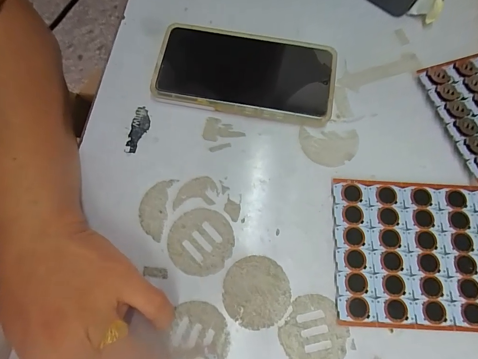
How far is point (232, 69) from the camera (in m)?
0.270
